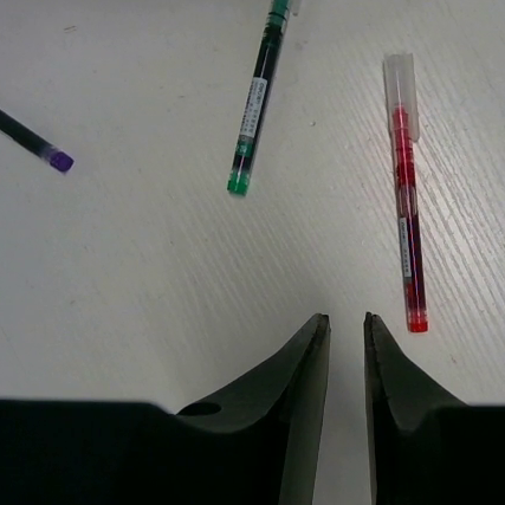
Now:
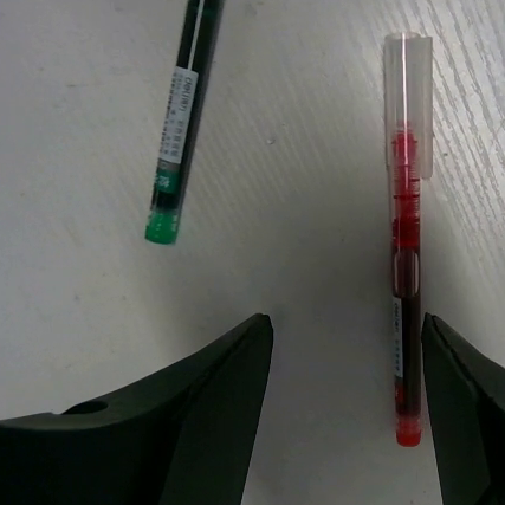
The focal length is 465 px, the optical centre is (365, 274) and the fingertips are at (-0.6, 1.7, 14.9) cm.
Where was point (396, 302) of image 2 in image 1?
[402, 221]
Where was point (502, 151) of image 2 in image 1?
[463, 122]
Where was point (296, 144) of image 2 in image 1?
[329, 125]
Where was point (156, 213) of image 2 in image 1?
[236, 172]
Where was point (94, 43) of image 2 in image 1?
[198, 69]
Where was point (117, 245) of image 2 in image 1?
[203, 201]
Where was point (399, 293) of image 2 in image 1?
[403, 215]
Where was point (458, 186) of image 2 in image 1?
[437, 145]
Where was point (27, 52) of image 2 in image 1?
[153, 78]
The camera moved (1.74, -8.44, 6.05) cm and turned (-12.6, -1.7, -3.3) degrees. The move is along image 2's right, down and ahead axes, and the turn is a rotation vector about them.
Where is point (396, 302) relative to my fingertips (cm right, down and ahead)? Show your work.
In image 1: (402, 221)
Lens distortion: small
Corrected for the turn = (402, 221) rotated by (12.6, 1.7, 3.3) degrees = (424, 115)
Disparity in y = 115 − 302 = -187 px
Pixels from centre = 115 − 274 = -159 px
Depth = (focal length × move down − pixels from centre × move ahead) / disparity = (465 × (-8.44) − (-159) × 6.05) / (-187) = (-3924.6 − (-961.95)) / (-187) = -2962.65 / (-187) = 15.8 cm
Right of the camera = (x − centre x) × depth / focal length = (396 − 365) × 15.8 / 465 = 1.1 cm
Down from the camera = (y − centre y) × depth / focal length = (302 − 274) × 15.8 / 465 = 1.0 cm
From the fingertips = (right, down, depth) − fingertips = (1.1, 1.0, 15.8) − (-0.6, 1.7, 14.9) = (1.7, -0.7, 0.9) cm
Is that point where the fingertips would close? maybe
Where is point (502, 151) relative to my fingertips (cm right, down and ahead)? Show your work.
In image 1: (463, 122)
Lens distortion: small
Corrected for the turn = (463, 122) rotated by (12.6, 1.7, 3.3) degrees = (501, 4)
Disparity in y = 4 − 151 = -147 px
Pixels from centre = 4 − 274 = -270 px
Depth = (focal length × move down − pixels from centre × move ahead) / disparity = (465 × (-8.44) − (-270) × 6.05) / (-147) = (-3924.6 − (-1633.5)) / (-147) = -2291.1 / (-147) = 15.6 cm
Right of the camera = (x − centre x) × depth / focal length = (502 − 365) × 15.6 / 465 = 4.6 cm
Down from the camera = (y − centre y) × depth / focal length = (151 − 274) × 15.6 / 465 = -4.1 cm
From the fingertips = (right, down, depth) − fingertips = (4.6, -4.1, 15.6) − (-0.6, 1.7, 14.9) = (5.2, -5.8, 0.7) cm
Is that point where the fingertips would close? no
